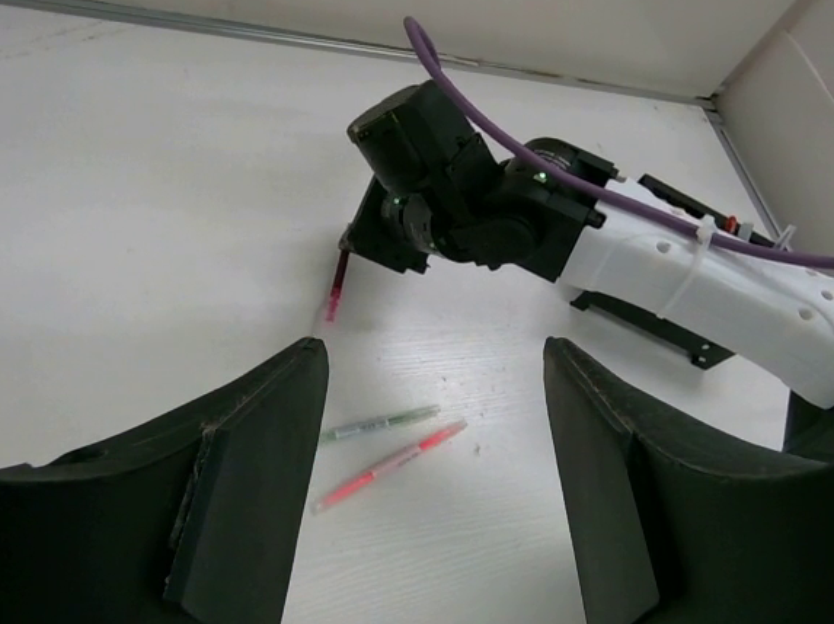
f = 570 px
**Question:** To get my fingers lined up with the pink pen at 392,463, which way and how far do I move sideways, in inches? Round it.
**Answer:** left: 2

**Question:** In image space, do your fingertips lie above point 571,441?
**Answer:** yes

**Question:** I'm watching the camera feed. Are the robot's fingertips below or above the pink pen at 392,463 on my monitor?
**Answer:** above

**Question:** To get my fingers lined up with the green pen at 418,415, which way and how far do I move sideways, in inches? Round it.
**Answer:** left: 1

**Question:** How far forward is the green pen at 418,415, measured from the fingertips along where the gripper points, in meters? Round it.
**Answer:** 0.16

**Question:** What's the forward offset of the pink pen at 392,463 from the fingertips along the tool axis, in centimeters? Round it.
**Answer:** 11

